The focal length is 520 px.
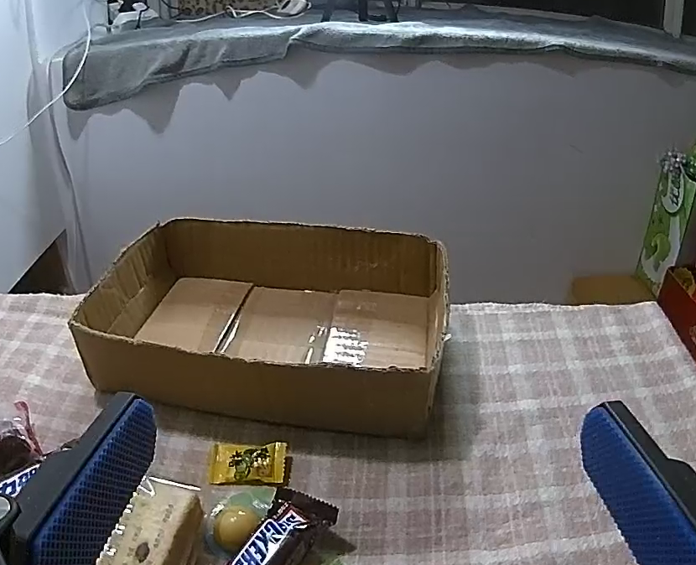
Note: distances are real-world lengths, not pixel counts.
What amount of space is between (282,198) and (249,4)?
748 millimetres

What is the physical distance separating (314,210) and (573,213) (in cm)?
45.9

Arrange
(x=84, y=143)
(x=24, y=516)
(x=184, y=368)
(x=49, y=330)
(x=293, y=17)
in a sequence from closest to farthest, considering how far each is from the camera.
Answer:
(x=24, y=516)
(x=184, y=368)
(x=49, y=330)
(x=84, y=143)
(x=293, y=17)

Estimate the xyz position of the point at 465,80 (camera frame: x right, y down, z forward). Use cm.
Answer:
(18.2, -31.2, 74.2)

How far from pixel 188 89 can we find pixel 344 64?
0.824 ft

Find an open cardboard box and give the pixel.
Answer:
[270, 387]

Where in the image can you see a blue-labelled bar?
[6,485]

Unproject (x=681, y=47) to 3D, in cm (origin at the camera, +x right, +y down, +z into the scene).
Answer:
(76.3, -53.0, 91.2)

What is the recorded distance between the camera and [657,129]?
0.77m

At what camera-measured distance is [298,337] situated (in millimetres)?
413

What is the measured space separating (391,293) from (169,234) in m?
0.21

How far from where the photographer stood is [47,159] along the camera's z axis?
79.5 centimetres

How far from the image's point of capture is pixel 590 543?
24.7 centimetres

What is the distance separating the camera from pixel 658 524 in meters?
0.07

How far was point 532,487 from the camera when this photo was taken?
0.946 feet

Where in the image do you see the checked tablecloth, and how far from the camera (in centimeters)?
(530, 530), 26.2 centimeters

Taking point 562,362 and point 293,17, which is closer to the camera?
point 562,362

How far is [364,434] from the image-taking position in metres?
0.33

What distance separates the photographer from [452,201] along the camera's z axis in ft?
2.78

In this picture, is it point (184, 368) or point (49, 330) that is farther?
point (49, 330)
